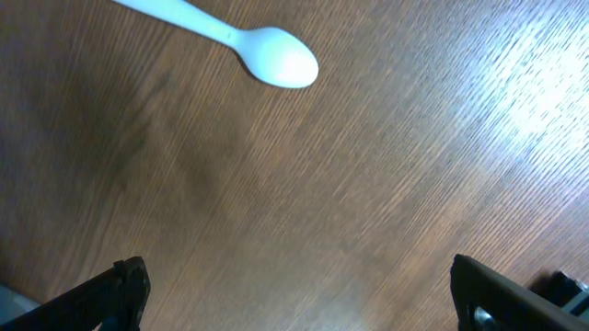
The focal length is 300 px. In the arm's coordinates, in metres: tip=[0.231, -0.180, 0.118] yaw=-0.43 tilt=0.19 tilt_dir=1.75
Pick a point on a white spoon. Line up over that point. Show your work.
White spoon: at (279, 59)
Going straight down, the gripper lands at: (312, 166)
Gap right in the image ≈ -0.021 m
Gap up in the image ≈ 0.073 m
Image right, in the arm's axes = (cos(yaw), sin(yaw)) = (cos(-0.43), sin(-0.43)) = (0.909, -0.417)
Image up, in the arm's axes = (-sin(yaw), cos(yaw)) = (0.417, 0.909)
Move = gap right * image right + gap up * image up = -0.021 * (0.909, -0.417) + 0.073 * (0.417, 0.909) = (0.011, 0.075) m
New position = tip + move = (0.231, -0.180) + (0.011, 0.075) = (0.242, -0.105) m
Length of the move = sqrt(0.011^2 + 0.075^2) = 0.076 m
Lined up before the move (within 0.02 m)? 0.076 >= 0.02, so no
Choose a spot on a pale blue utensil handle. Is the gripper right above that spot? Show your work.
Pale blue utensil handle: at (190, 14)
Going straight down, the gripper lands at: (312, 166)
Gap right in the image ≈ -0.079 m
Gap up in the image ≈ 0.101 m
Image right, in the arm's axes = (cos(yaw), sin(yaw)) = (cos(-0.43), sin(-0.43)) = (0.909, -0.417)
Image up, in the arm's axes = (-sin(yaw), cos(yaw)) = (0.417, 0.909)
Move = gap right * image right + gap up * image up = -0.079 * (0.909, -0.417) + 0.101 * (0.417, 0.909) = (-0.030, 0.125) m
New position = tip + move = (0.231, -0.180) + (-0.030, 0.125) = (0.201, -0.055) m
Length of the move = sqrt((-0.030)^2 + 0.125^2) = 0.129 m
Lined up (within 0.02 m)? 0.129 >= 0.02, so no
